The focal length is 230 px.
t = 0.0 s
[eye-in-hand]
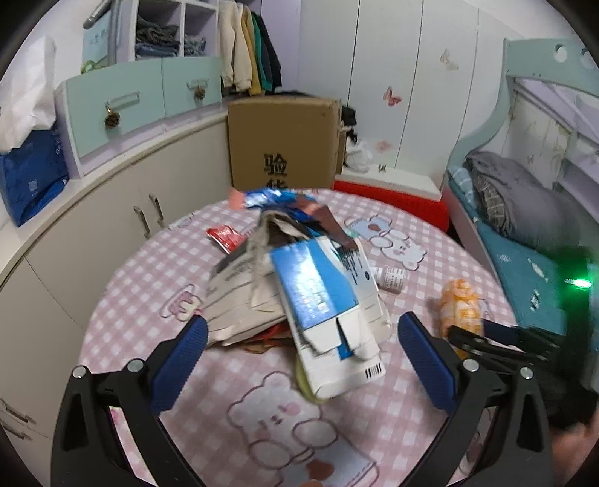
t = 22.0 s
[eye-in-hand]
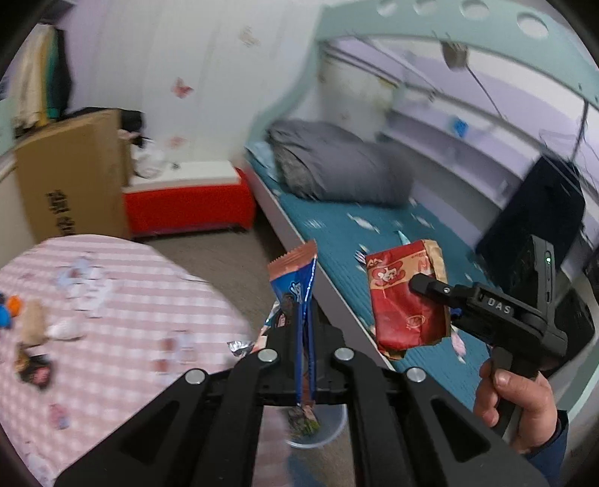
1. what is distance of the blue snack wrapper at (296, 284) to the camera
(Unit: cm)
13.2 centimeters
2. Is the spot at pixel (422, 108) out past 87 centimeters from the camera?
yes
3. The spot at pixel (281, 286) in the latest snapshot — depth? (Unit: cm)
13.9 centimeters
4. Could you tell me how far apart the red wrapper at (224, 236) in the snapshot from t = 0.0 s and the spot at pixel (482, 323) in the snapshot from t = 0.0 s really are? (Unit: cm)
33.1 centimeters
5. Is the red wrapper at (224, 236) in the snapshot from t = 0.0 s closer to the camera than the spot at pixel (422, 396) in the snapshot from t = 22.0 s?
no
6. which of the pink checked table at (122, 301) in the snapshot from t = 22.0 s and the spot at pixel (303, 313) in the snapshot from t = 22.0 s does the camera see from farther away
the pink checked table at (122, 301) in the snapshot from t = 22.0 s
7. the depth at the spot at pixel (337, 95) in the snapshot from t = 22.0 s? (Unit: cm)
147.5 centimeters
